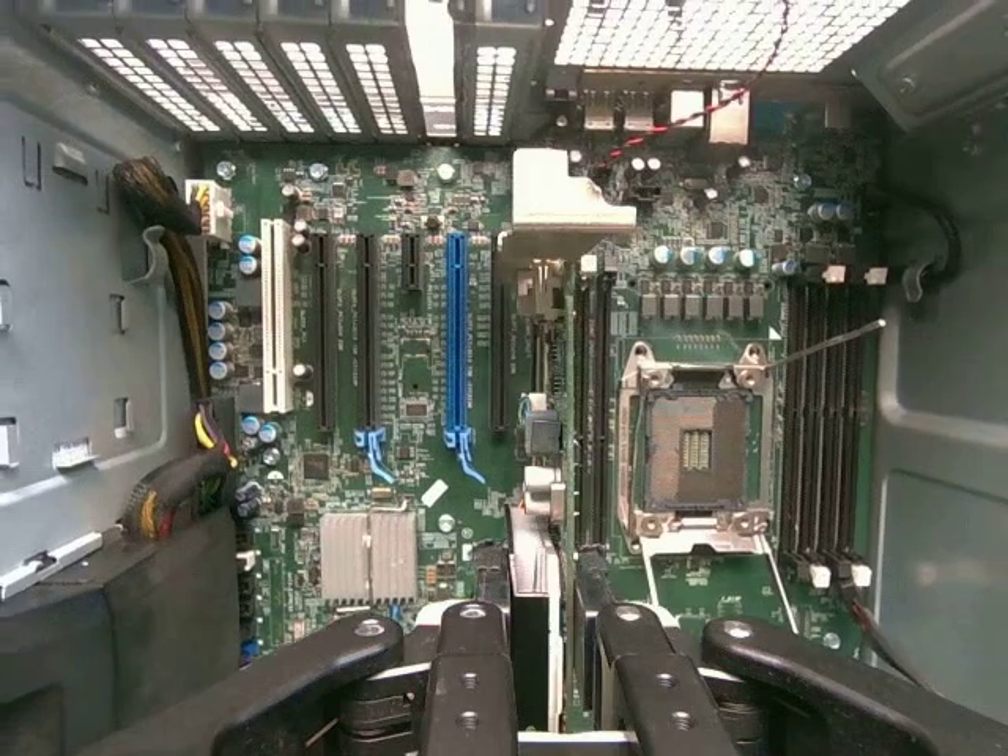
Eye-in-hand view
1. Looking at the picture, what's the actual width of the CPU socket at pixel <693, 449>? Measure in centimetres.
Around 7.6 cm.
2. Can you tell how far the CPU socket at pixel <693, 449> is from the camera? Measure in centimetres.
Around 30.0 cm.
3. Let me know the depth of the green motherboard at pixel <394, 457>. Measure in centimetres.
Around 29.4 cm.
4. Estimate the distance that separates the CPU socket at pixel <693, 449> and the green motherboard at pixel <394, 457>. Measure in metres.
Around 0.144 m.
